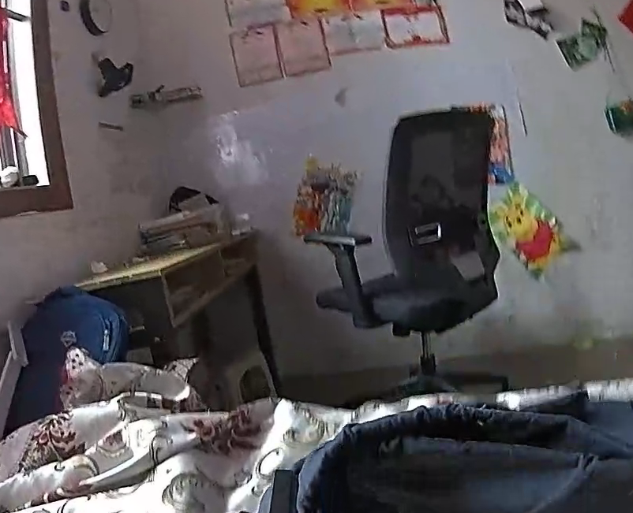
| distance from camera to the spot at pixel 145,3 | 2.1 meters |
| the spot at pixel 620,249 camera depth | 2.1 meters |
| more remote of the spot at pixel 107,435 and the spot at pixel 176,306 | the spot at pixel 176,306 |
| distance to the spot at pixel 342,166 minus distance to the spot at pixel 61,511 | 1.7 meters |
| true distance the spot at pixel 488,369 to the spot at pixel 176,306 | 1.4 meters |
